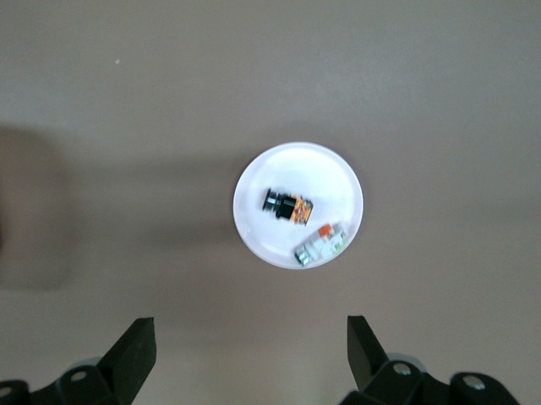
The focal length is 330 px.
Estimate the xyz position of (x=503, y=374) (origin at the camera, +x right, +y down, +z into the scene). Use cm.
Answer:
(38.6, 28.5, 54.2)

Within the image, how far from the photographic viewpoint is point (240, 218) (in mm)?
475

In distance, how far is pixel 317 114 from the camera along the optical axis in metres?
0.449

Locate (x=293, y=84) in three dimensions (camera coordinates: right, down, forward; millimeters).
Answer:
(29, -161, 440)

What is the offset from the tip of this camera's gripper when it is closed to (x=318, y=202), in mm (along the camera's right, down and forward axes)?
(77, -62, 312)

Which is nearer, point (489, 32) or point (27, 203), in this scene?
point (489, 32)

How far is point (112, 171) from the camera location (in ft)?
1.553

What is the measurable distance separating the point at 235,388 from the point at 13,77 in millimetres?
584

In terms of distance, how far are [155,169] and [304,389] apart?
0.441m

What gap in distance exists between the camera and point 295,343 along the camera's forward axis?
21.11 inches

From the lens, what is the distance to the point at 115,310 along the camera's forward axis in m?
0.528

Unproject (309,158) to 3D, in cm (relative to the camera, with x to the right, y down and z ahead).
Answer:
(5.2, -6.4, 45.9)

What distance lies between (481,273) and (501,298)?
0.185 feet

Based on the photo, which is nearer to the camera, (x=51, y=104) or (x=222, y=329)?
(x=51, y=104)

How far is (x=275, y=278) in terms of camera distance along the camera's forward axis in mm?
509

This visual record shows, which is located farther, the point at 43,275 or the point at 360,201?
the point at 43,275

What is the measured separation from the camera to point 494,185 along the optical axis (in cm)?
46.6

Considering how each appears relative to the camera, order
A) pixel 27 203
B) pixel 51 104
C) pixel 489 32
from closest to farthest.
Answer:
pixel 489 32 → pixel 51 104 → pixel 27 203

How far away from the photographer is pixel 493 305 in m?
0.512

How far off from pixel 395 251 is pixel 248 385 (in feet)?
1.102

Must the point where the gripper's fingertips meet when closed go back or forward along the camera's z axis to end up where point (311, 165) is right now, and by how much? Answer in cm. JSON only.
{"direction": "forward", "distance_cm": 29.9}

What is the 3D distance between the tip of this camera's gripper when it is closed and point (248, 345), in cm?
41.5

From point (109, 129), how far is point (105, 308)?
0.941 feet

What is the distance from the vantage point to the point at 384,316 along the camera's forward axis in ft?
1.709

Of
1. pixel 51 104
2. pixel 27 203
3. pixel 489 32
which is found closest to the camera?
pixel 489 32

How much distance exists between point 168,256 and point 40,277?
0.214 metres

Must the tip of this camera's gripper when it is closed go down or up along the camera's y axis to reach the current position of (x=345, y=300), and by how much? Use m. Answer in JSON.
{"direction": "down", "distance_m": 0.094}
